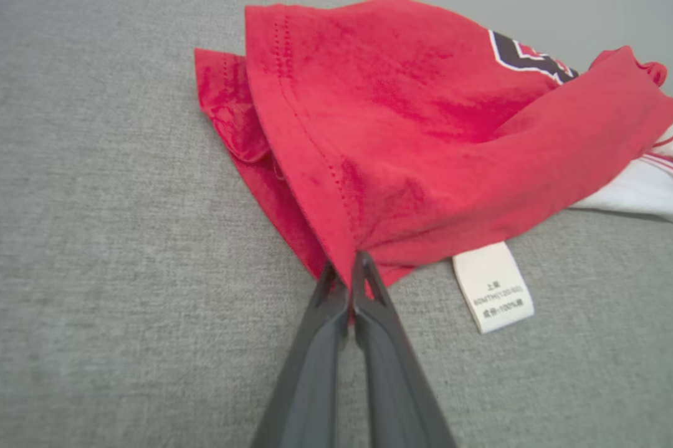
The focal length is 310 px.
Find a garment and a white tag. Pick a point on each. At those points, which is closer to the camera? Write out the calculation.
Garment: at (416, 135), depth: about 14.8 cm
White tag: at (494, 288), depth: about 12.4 cm
Compare the depths: 12.4 < 14.8
Closer to the camera: white tag
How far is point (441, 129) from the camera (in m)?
0.159
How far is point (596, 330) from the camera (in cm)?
13.1
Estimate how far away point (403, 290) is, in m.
0.116
